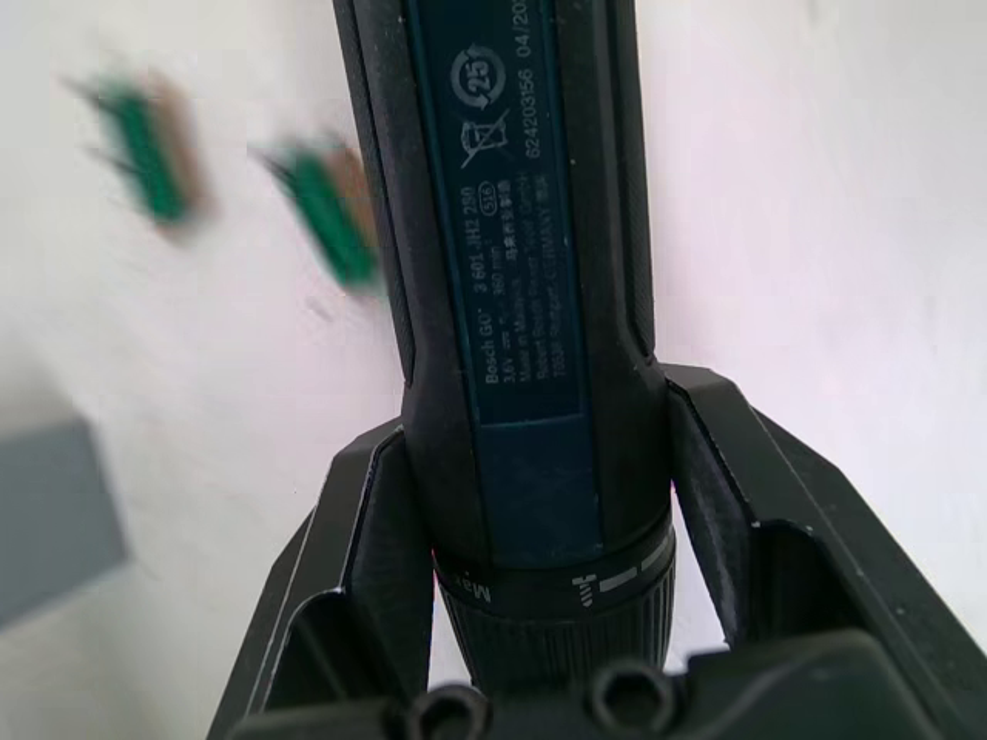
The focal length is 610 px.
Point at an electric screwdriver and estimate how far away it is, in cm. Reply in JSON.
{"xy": [498, 107], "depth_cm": 6.4}
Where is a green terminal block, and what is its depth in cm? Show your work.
Pixel: (299, 168)
Endpoints: (289, 148), (369, 282)
Size in pixels = √((369 - 289)² + (282 - 148)²) = 156 px
Physical size ≈ 4.5 cm
Distance = focal length · physical size / size in pixels = 610 · 4.5 / 156 = 17.6 cm
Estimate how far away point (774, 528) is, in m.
0.061
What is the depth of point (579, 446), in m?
0.076
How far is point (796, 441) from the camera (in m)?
0.070
